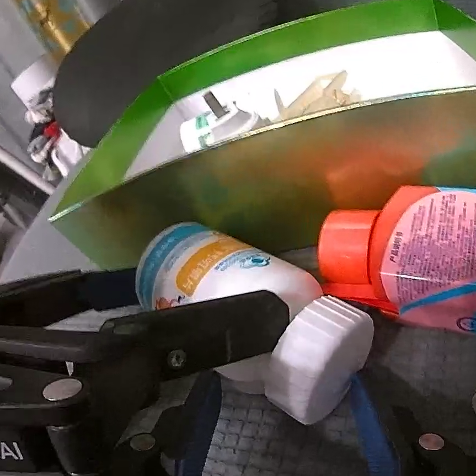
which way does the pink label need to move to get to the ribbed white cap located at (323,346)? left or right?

left

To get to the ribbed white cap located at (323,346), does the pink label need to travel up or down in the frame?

down

